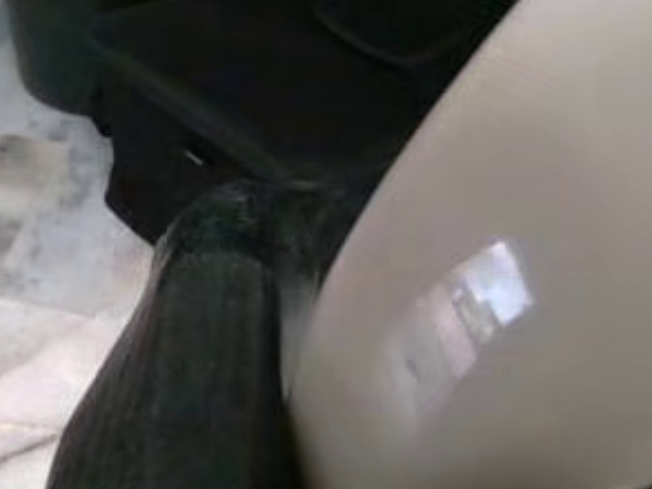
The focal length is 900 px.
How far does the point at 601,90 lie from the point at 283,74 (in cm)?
88.4

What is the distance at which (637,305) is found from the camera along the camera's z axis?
0.233ft

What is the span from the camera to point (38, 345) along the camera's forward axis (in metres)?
0.955

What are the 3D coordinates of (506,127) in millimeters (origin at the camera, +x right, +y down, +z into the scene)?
(15, -10, 76)

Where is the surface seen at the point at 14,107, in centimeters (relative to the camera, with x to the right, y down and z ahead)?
(-43.5, -19.1, 122.3)

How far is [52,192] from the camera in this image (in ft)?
3.664

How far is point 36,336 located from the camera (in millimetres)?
961

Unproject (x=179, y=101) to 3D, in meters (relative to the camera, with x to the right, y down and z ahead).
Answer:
(-0.147, -0.143, 0.883)

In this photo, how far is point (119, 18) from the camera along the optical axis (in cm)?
96.1

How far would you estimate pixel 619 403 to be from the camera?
7.6cm

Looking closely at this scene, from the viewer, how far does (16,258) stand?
103.3 centimetres

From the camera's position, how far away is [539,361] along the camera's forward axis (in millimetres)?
79

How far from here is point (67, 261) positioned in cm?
104.2

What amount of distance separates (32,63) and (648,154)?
4.020 ft
